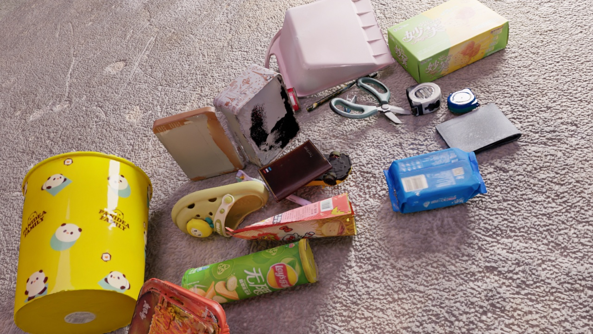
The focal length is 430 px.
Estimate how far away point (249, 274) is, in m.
0.66
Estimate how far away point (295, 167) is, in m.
0.79
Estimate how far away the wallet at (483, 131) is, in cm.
78.8
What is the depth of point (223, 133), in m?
0.80
